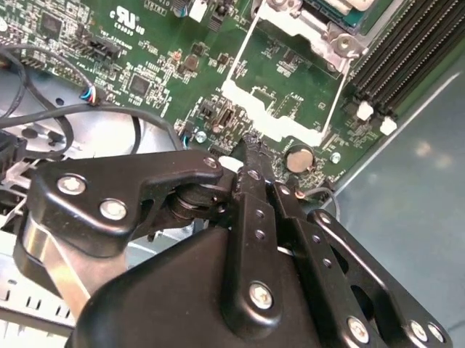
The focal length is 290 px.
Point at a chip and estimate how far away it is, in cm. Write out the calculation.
Position in the image: (51, 25)
Endpoints: (47, 38), (52, 16)
Span in pixels = sqrt((52 - 47)^2 + (38 - 16)^2) = 23 px
Real span ≈ 1.3 cm
Distance from the camera = focal length * real span / span in pixels = 290 * 1.3 / 23 = 16.4 cm
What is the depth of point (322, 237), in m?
0.10
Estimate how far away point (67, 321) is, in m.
0.20
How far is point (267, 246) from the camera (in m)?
0.08
